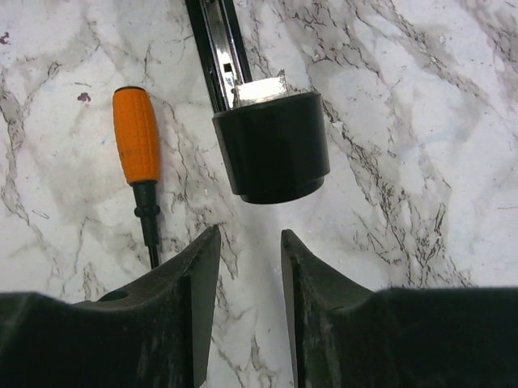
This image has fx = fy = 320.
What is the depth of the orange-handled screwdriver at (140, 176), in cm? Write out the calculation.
Physical size: about 2.1 cm
Edge pixels: (126, 179), (159, 174)
Size in the image = sqrt((159 - 126)^2 + (179 - 174)^2) = 33 px
Depth = focal length * physical size / size in the image = 320 * 2.1 / 33 = 20.4 cm
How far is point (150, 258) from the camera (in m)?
0.208
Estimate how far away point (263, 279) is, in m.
0.215
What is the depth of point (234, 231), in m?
0.219
